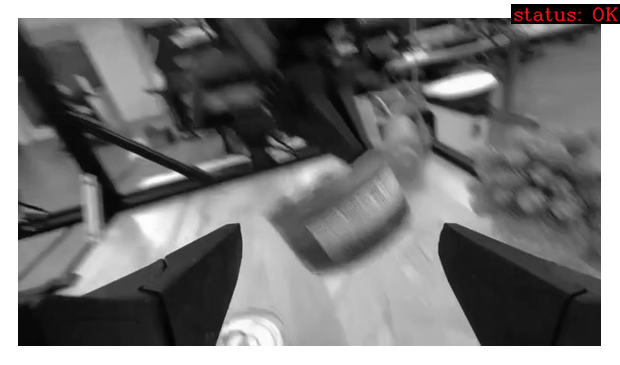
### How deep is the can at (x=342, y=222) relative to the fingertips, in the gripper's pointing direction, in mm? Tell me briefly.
Approx. 38 millimetres.

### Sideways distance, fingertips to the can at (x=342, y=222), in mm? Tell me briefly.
Around 5 millimetres to the right.

